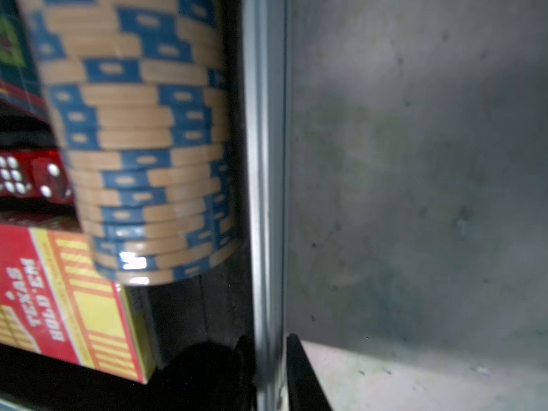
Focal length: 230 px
Operator: Point (92, 128): less than 100 mm from camera? Yes or no?
Robot: Yes
Operator: Camera distance of point (379, 355)?
Robot: About 95 mm
Operator: What is the distance between point (7, 260) and point (92, 128), measured point to point?
Robot: About 83 mm
Operator: Note to self: check how much farther point (109, 381) is from the camera than point (7, 260).
Robot: About 27 mm
Operator: What's the z-distance of point (492, 378) from the camera?
Robot: About 89 mm
Operator: How far from the camera would you say point (320, 289) is?
Robot: About 92 mm
